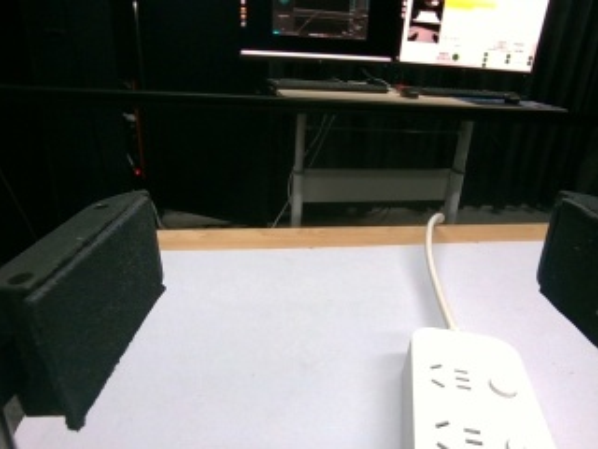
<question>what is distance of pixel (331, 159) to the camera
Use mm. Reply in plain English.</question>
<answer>Relative to the camera, pixel (331, 159) sits at a depth of 2171 millimeters.</answer>
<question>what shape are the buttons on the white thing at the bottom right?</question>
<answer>round</answer>
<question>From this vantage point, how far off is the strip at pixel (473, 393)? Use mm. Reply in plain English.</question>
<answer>Seen from the camera, the strip at pixel (473, 393) lies at a depth of 220 millimeters.</answer>
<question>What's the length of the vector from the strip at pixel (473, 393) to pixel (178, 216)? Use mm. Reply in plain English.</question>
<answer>The straight-line distance between the strip at pixel (473, 393) and pixel (178, 216) is 2041 millimeters.</answer>
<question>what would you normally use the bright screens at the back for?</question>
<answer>they're for showing what a computer is doing.</answer>
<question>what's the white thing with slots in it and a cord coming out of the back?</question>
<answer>it's a power strip with several outlets.</answer>
